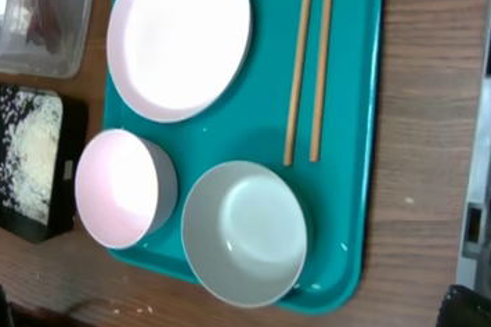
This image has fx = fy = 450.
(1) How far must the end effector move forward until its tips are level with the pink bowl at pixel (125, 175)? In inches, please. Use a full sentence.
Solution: Projected onto the approach axis, the distance from the fingertips to the pink bowl at pixel (125, 175) comes to 14.2 inches.
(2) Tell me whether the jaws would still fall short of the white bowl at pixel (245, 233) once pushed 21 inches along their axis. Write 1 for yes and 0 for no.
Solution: 0
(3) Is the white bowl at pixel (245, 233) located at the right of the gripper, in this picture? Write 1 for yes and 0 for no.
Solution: 1
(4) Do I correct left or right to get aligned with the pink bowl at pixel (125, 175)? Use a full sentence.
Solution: From the hand's current position, the pink bowl at pixel (125, 175) is to the left.
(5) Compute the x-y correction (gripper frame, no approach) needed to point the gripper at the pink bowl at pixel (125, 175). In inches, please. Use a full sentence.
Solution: Aligning the claw with the pink bowl at pixel (125, 175) in the end effector's frame takes 4.3 inches to the left and 6.5 inches down.
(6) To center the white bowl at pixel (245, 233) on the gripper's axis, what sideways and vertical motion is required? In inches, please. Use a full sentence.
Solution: The in-plane displacement from the gripper axis to the white bowl at pixel (245, 233) amounts to 0.8 inches to the right and 7.0 inches down.
